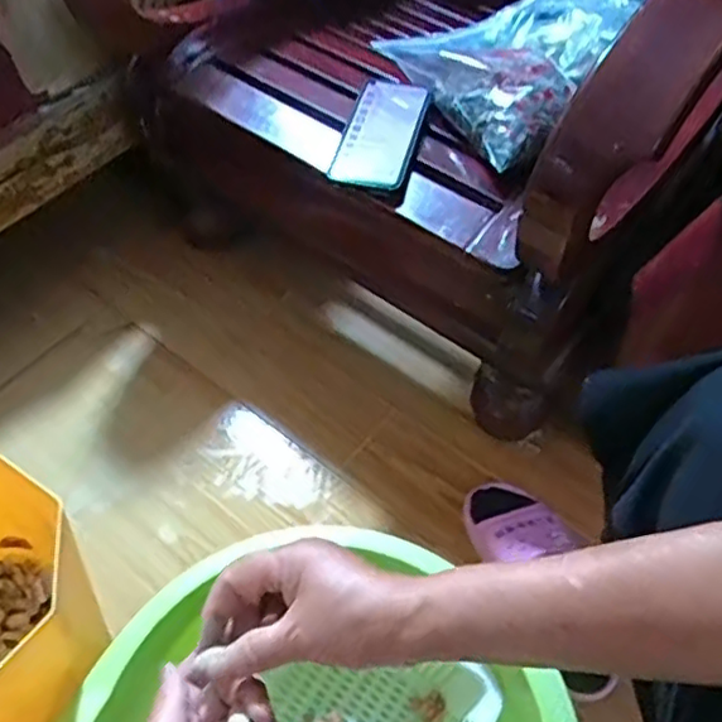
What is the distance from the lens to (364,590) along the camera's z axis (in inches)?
15.98

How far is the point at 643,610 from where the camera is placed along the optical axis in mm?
357

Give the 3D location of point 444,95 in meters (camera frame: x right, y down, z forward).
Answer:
(0.091, -0.288, 0.813)

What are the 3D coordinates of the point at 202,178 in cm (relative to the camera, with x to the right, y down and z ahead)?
(-20.2, -23.3, 95.9)

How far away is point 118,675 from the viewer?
0.599 meters

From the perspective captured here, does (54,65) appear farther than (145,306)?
No

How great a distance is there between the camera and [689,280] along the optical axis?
2.315 feet

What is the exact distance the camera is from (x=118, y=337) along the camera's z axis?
1047 mm

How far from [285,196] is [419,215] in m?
0.196

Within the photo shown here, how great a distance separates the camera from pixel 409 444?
921mm

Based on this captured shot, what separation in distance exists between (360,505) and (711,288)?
0.447 metres

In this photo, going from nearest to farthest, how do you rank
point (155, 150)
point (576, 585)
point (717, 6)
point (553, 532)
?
point (576, 585) → point (717, 6) → point (553, 532) → point (155, 150)

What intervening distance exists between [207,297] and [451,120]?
43.8 centimetres

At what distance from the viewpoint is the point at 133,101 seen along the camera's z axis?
3.026 feet

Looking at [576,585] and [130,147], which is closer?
[576,585]

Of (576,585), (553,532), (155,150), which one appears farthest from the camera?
(155,150)

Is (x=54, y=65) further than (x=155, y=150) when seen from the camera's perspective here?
No

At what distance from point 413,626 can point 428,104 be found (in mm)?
579

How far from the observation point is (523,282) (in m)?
0.716

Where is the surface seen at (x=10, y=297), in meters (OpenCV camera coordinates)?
(-0.472, -0.086, 1.012)

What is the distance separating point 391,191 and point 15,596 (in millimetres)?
528

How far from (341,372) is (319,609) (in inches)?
23.77

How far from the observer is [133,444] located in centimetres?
91.8
